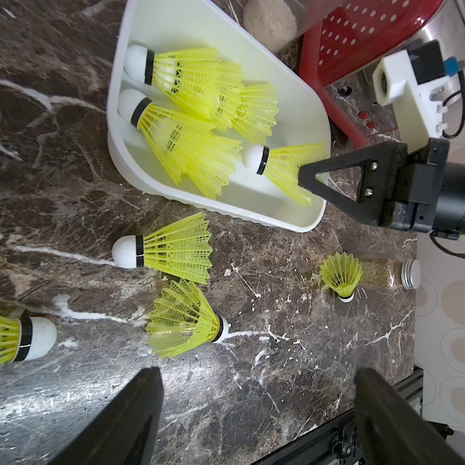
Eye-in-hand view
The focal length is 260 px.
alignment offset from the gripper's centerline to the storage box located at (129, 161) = 86 millimetres left; 49 millimetres up.
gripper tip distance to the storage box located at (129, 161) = 152 millimetres.
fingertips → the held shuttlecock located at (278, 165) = 192 millimetres.
